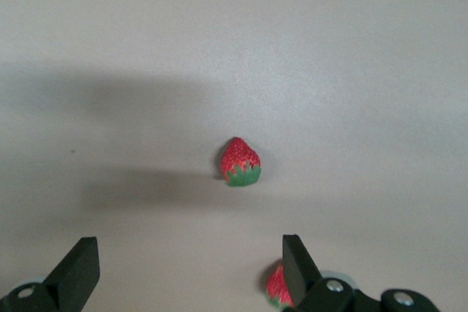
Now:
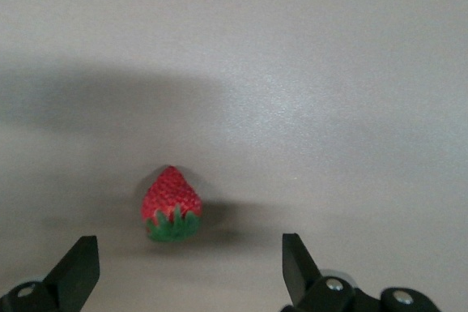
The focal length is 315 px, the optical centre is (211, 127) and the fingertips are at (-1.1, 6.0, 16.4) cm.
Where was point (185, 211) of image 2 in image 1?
[252, 164]
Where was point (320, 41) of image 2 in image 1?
[335, 43]
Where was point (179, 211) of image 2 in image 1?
[249, 164]
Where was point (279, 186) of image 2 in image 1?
[313, 150]
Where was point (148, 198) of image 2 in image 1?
[226, 158]
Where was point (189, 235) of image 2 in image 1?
[255, 181]
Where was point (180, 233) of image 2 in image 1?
[250, 179]
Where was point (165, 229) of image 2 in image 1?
[240, 177]
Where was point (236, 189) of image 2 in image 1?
[283, 152]
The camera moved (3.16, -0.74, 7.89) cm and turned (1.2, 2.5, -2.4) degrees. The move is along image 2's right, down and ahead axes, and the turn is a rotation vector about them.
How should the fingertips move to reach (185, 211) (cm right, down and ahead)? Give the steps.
In image 1: (252, 164)
Lens distortion: small
Corrected for the turn = (252, 164) rotated by (-1.2, -2.5, 2.4) degrees = (236, 172)
Disparity in x = 236 − 185 = 51 px
Pixels from centre = 236 − 211 = 25 px
Depth = (focal length × move right − pixels from centre × move ahead) ÷ disparity = (315 × 3.16 − 25 × 7.89) ÷ 51 = (995.4 − 197.25) ÷ 51 = 798.15 ÷ 51 = 15.7 cm
Right of the camera = (x − centre x) × depth ÷ focal length = (185 − 211) × 15.7 ÷ 315 = -1.3 cm
Down from the camera = (y − centre y) × depth ÷ focal length = (211 − 127) × 15.7 ÷ 315 = 4.2 cm
From the fingertips = (right, down, depth) − fingertips = (-1.3, 4.2, 15.7) − (-1.1, 6.0, 16.4) = (-0.2, -1.8, -0.7) cm
Between the fingers? no
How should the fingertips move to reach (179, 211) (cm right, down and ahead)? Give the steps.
In image 1: (249, 164)
Lens distortion: small
Corrected for the turn = (249, 164) rotated by (-1.2, -2.5, 2.4) degrees = (233, 172)
Disparity in x = 233 − 179 = 54 px
Pixels from centre = 233 − 211 = 22 px
Depth = (focal length × move right − pixels from centre × move ahead) ÷ disparity = (315 × 3.16 − 22 × 7.89) ÷ 54 = (995.4 − 173.58) ÷ 54 = 821.82 ÷ 54 = 15.2 cm
Right of the camera = (x − centre x) × depth ÷ focal length = (179 − 211) × 15.2 ÷ 315 = -1.5 cm
Down from the camera = (y − centre y) × depth ÷ focal length = (211 − 127) × 15.2 ÷ 315 = 4.1 cm
From the fingertips = (right, down, depth) − fingertips = (-1.5, 4.1, 15.2) − (-1.1, 6.0, 16.4) = (-0.4, -1.9, -1.2) cm
Between the fingers? no
